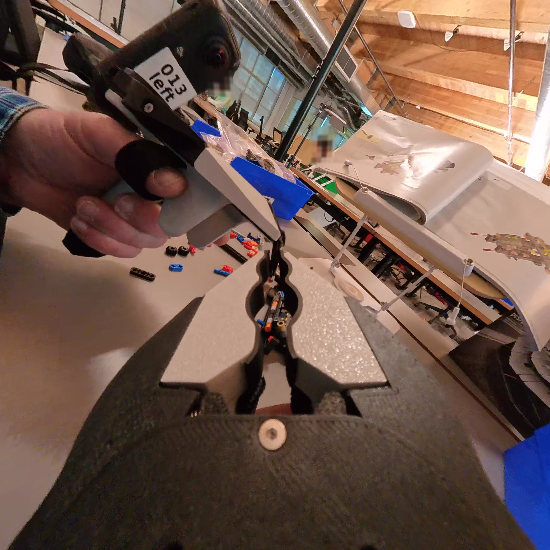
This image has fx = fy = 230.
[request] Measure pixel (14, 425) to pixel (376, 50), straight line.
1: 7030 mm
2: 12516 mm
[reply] 1
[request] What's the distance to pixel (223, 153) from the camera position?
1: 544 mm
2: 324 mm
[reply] 1
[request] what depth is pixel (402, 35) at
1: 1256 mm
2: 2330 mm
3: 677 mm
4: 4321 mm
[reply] 4
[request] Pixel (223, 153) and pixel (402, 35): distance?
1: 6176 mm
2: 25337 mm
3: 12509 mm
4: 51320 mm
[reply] 1
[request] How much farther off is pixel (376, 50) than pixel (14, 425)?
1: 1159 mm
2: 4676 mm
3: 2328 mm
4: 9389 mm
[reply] 2
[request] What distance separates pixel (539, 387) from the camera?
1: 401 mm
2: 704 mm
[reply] 1
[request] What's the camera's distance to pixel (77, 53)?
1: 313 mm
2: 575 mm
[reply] 2
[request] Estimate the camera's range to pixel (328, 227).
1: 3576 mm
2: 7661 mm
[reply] 1
